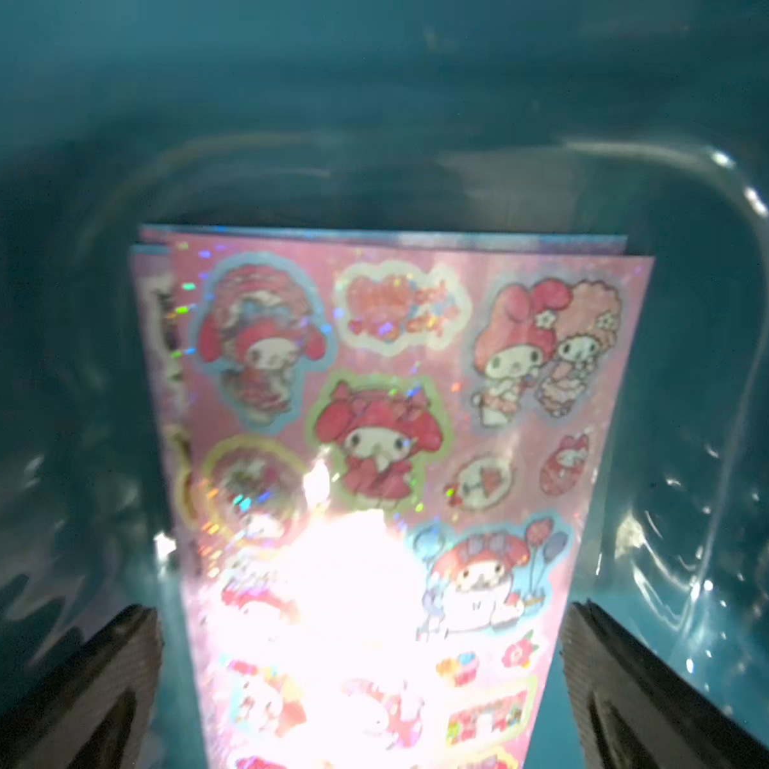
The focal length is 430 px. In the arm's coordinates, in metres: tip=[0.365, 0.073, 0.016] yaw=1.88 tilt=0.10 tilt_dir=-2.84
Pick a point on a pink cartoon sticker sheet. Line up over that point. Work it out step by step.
Pink cartoon sticker sheet: at (403, 382)
Going straight down, the gripper lands at: (355, 601)
Error right in the image ≈ 0.009 m
Error up in the image ≈ 0.051 m
Image right, in the arm's axes = (cos(yaw), sin(yaw)) = (cos(1.88), sin(1.88)) = (-0.304, 0.953)
Image up, in the arm's axes = (-sin(yaw), cos(yaw)) = (-0.953, -0.304)
Move = error right × image right + error up × image up = 0.009 × (-0.304, 0.953) + 0.051 × (-0.953, -0.304) = (-0.051, -0.007) m
Goal = tip + move = (0.365, 0.073) + (-0.051, -0.007) = (0.314, 0.066) m
Distance to move = √((-0.051)² + (-0.007)²) = 0.051 m
Lined up already (within 0.02 m)? 0.051 ≥ 0.02, so no
